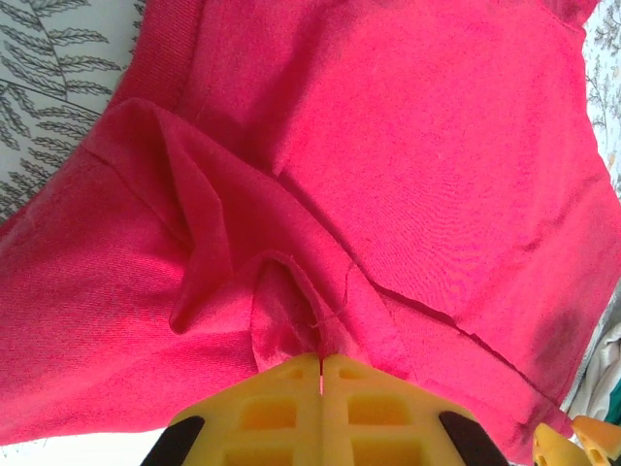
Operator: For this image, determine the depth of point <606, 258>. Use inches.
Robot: 18.1 in
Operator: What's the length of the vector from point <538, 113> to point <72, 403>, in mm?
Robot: 320 mm
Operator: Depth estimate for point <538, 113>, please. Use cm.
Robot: 27.4 cm
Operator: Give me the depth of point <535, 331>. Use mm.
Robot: 365 mm
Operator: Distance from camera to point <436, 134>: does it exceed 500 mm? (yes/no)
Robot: No
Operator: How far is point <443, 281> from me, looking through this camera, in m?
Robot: 0.250 m
